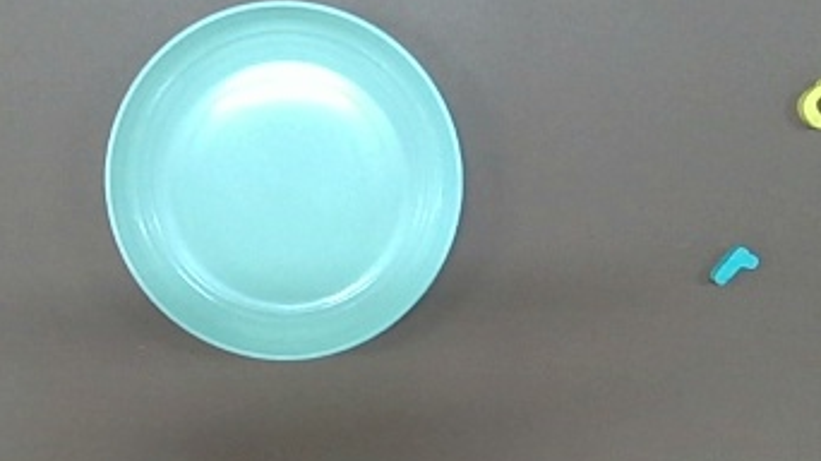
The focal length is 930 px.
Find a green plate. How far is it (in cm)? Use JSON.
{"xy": [284, 159], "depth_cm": 53.2}
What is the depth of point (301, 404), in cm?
56.6
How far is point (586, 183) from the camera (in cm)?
53.7
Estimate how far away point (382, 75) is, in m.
0.512
